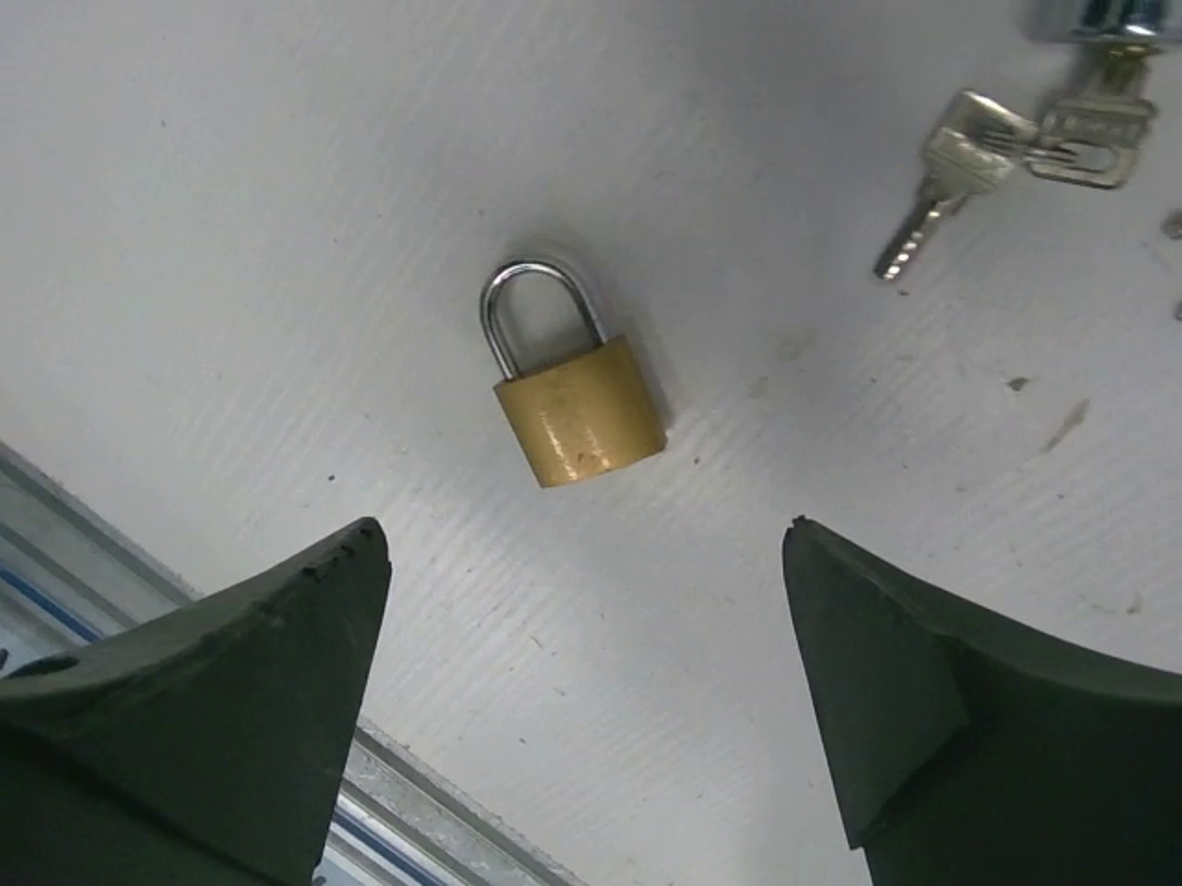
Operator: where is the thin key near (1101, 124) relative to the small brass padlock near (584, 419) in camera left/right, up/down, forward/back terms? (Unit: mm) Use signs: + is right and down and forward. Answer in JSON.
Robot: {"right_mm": 103, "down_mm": -57, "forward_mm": -40}
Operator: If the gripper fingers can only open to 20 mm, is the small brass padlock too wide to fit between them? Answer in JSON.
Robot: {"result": true}
